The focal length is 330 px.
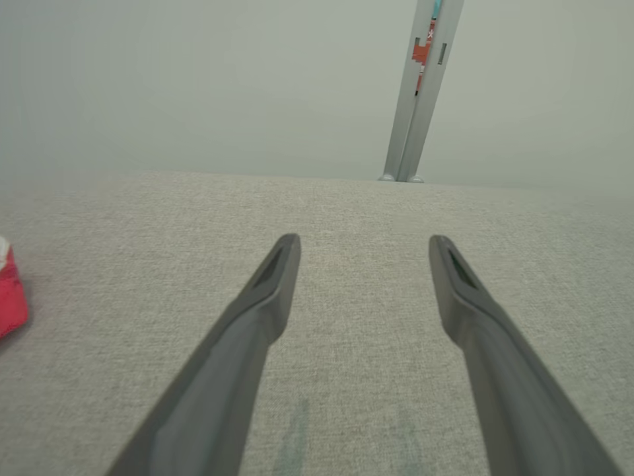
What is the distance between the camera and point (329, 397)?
160 millimetres

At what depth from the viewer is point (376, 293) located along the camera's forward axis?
214mm

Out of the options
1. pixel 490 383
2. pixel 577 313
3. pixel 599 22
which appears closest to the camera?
pixel 490 383

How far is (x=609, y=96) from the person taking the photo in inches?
23.21

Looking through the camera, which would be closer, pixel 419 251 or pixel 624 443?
pixel 624 443

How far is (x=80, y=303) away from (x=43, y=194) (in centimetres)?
16.9

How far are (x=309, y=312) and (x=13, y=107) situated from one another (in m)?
0.706

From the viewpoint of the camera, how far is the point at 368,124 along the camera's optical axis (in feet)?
2.030

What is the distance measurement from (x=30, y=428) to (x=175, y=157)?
57.6 cm

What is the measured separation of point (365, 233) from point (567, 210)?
0.264 m

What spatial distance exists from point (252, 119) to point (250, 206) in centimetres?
37.1

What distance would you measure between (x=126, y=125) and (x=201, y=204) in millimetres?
435

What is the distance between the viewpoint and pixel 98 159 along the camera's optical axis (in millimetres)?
646

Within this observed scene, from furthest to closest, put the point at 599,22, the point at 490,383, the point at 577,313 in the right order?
1. the point at 599,22
2. the point at 577,313
3. the point at 490,383

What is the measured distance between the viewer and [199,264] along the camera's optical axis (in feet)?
0.755

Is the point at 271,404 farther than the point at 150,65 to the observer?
No

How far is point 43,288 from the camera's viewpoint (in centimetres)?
20.8

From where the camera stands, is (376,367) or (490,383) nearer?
(490,383)

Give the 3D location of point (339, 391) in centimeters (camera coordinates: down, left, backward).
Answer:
(7.6, -1.2, -16.2)

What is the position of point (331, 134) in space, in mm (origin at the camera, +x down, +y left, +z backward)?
(-204, -29, -628)

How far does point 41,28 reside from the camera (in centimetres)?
51.4

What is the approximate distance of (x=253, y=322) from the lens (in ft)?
0.250

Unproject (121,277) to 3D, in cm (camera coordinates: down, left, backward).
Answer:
(2.5, 12.4, -21.8)
